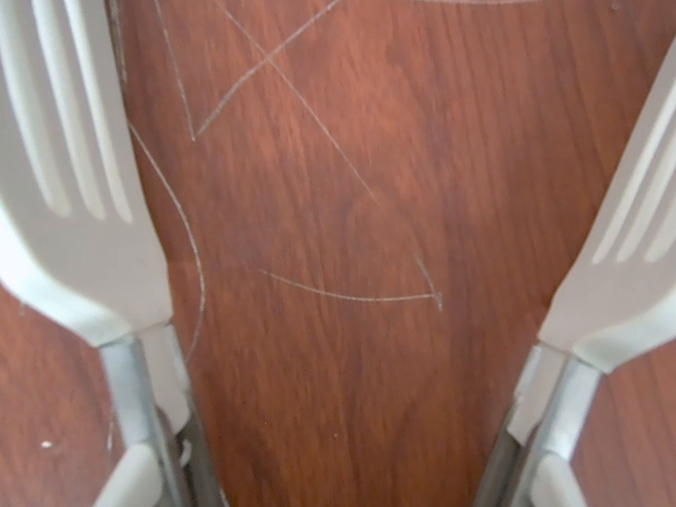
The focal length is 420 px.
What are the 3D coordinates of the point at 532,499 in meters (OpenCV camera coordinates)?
(0.033, 0.039, 0.068)

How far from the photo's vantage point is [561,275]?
0.10m

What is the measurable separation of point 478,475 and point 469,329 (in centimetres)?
3.1

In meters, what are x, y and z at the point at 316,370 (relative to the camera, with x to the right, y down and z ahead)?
(-0.005, 0.025, 0.094)

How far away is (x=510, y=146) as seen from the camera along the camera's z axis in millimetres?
100

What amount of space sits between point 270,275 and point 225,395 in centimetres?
2.7

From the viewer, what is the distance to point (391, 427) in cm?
9.3

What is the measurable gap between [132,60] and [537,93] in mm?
92

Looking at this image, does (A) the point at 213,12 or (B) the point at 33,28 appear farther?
(A) the point at 213,12

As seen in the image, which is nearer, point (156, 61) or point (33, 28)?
point (33, 28)

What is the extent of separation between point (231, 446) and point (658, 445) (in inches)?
3.94

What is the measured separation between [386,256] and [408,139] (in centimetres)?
2.6

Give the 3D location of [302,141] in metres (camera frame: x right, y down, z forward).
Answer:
(-0.008, -0.023, 0.098)

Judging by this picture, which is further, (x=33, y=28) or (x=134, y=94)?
(x=134, y=94)

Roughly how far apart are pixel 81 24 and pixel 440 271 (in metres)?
0.09

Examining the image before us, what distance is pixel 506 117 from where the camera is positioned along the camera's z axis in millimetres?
100

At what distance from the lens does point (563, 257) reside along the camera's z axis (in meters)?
0.10

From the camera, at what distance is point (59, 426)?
0.299ft

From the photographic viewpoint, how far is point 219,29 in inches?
3.88

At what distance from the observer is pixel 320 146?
98 millimetres

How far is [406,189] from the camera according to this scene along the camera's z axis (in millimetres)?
98
